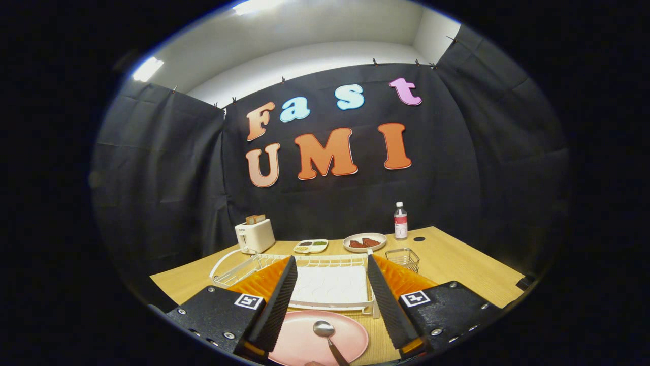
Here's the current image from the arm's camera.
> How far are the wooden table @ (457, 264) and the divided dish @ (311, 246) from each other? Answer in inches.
23.5
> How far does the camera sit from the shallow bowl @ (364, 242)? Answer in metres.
0.684
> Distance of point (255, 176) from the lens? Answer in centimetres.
100.3
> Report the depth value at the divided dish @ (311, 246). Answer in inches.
27.9
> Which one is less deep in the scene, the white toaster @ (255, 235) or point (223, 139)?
white toaster @ (255, 235)
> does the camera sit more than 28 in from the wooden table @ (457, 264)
no
